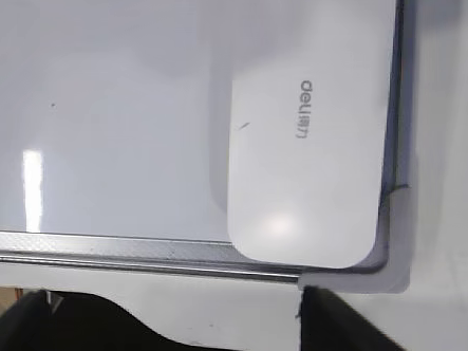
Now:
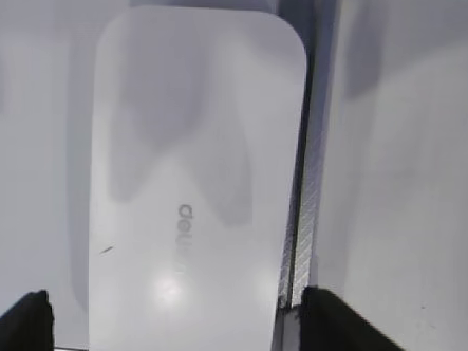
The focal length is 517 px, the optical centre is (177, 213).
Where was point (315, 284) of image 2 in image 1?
[416, 179]
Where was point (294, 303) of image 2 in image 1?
[398, 184]
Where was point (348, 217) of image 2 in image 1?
[442, 116]
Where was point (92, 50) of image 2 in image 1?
out of view
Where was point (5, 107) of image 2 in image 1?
[163, 49]
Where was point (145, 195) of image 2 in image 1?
[274, 79]
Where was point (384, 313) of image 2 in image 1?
out of view
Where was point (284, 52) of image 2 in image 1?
out of view
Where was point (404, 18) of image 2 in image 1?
out of view
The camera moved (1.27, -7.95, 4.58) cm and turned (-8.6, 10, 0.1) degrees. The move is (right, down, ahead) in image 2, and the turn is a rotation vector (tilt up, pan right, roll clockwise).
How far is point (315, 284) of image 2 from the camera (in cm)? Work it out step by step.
Same point in image 1: (416, 179)
Lens distortion: small
Without the rotation = (416, 179) rotated by (8.6, -10, -0.1) degrees = (317, 104)
Parallax in y = 104 - 284 = -180 px
Pixels from centre = 104 - 213 = -109 px
Depth = (focal length × move down - pixels from centre × move ahead) / parallax = (517 × (-7.95) - (-109) × 4.58) / (-180) = (-4110.15 - (-499.22)) / (-180) = -3610.93 / (-180) = 20.1 cm
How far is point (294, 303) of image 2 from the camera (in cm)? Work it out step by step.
Same point in image 1: (398, 184)
Lens distortion: small
Without the rotation = (398, 184) rotated by (8.6, -10, -0.1) degrees = (301, 108)
Parallax in y = 108 - 303 = -195 px
Pixels from centre = 108 - 213 = -105 px
Depth = (focal length × move down - pixels from centre × move ahead) / parallax = (517 × (-7.95) - (-105) × 4.58) / (-195) = (-4110.15 - (-480.9)) / (-195) = -3629.25 / (-195) = 18.6 cm
